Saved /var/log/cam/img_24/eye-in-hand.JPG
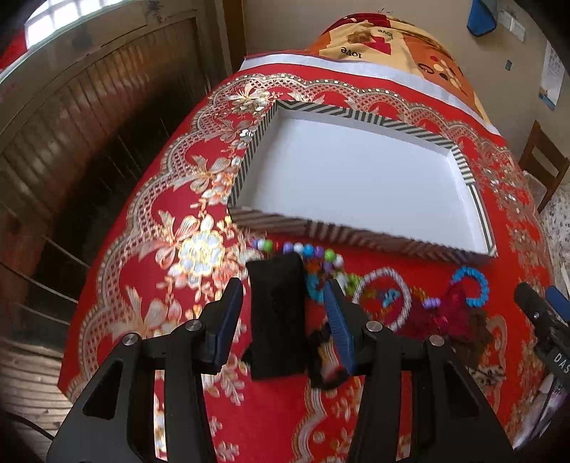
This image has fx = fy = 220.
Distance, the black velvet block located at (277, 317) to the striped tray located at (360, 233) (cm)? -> About 10.6 cm.
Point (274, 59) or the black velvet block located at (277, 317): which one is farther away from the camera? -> Point (274, 59).
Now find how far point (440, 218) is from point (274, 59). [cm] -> About 46.4 cm.
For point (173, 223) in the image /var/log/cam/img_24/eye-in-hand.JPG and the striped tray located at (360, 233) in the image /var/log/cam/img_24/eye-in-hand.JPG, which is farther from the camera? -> Point (173, 223) in the image /var/log/cam/img_24/eye-in-hand.JPG.
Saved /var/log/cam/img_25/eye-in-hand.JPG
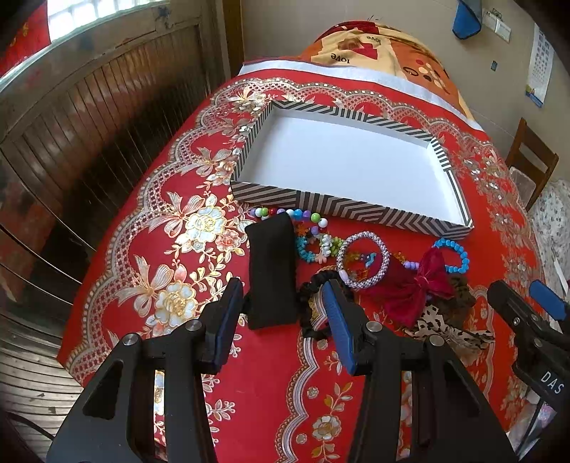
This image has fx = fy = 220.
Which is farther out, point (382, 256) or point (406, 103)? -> Point (406, 103).
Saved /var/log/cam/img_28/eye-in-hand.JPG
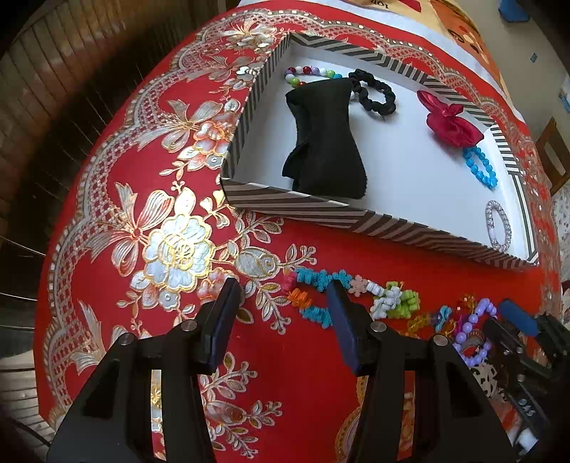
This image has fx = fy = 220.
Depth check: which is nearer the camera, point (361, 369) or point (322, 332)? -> Point (361, 369).
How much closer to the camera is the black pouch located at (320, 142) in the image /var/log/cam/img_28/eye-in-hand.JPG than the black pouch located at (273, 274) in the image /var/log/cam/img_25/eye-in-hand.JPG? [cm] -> 7.2 cm.
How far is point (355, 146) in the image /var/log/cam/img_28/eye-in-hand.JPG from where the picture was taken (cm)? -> About 12.7 cm.
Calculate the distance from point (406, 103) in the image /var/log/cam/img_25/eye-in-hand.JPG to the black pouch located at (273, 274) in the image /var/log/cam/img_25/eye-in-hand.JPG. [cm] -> About 50.2 cm.
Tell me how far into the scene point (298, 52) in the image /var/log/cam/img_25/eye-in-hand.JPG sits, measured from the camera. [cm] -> About 63.1 cm.
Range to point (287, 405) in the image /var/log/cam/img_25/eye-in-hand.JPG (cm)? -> About 15.8 cm.
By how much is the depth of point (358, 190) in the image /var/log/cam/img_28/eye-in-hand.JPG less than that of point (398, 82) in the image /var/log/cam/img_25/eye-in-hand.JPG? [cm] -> 26.6 cm.
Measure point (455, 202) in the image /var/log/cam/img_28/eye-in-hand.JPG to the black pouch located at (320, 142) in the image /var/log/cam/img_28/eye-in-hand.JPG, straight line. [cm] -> About 14.7 cm.
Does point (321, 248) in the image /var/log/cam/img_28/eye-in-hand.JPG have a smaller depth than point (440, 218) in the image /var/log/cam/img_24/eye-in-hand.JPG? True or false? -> True.
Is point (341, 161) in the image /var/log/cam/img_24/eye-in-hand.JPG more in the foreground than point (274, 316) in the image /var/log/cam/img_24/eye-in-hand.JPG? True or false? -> False.
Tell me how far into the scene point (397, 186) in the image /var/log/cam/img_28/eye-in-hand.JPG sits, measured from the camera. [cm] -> About 15.6 cm.
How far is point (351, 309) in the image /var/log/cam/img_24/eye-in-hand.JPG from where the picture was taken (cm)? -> About 9.0 cm.
